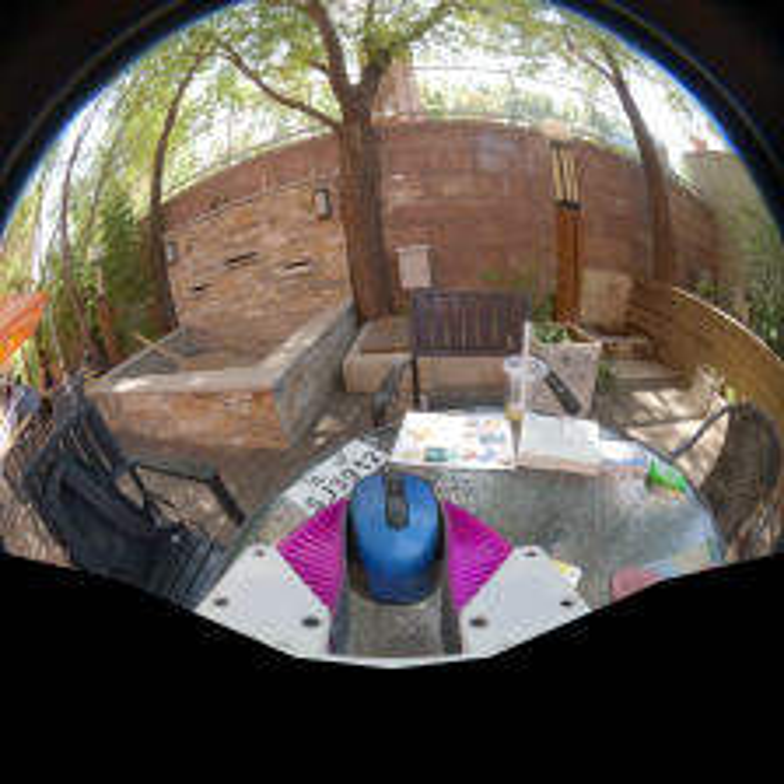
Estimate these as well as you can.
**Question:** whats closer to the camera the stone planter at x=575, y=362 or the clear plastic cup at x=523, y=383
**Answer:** The clear plastic cup

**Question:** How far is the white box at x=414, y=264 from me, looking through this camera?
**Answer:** 293.8 cm

